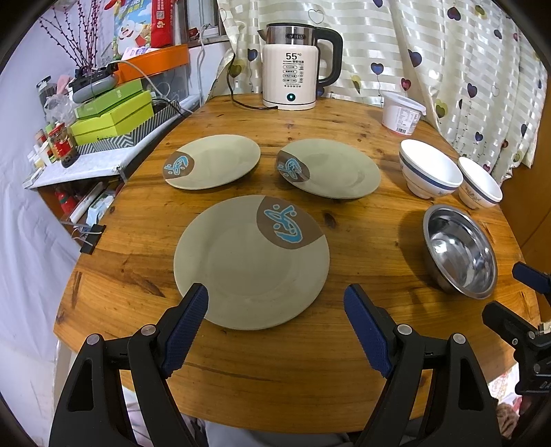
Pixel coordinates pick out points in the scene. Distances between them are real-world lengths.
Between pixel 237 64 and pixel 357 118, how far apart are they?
442 millimetres

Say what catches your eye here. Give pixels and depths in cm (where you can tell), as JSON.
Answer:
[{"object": "electric kettle", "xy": [296, 67], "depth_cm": 38.1}, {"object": "larger white bowl", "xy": [430, 174]}, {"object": "smaller white bowl", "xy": [480, 187]}, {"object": "steel bowl", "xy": [460, 251]}, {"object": "white lidded tub", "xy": [401, 113], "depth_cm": 37.0}]

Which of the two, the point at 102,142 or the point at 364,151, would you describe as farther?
the point at 102,142

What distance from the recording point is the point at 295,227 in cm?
21.9

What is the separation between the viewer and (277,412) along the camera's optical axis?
0.118 m

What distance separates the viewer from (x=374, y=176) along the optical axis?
26.5cm

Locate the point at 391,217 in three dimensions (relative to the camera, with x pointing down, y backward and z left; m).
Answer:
(-0.017, -0.242, -0.151)

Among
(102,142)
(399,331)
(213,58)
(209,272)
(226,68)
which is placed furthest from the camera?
(213,58)

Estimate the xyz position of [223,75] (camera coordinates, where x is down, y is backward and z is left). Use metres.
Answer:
(-0.464, -0.497, 0.151)

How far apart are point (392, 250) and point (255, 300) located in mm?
158

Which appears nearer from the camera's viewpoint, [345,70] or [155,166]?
[155,166]

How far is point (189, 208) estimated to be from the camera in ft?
0.824

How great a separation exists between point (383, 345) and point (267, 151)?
0.321 meters

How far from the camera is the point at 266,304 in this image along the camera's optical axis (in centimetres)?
17.1

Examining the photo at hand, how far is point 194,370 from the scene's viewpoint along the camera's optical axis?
0.138m

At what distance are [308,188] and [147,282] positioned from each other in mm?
208

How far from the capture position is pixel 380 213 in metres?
0.245

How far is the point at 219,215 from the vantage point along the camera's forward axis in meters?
0.228
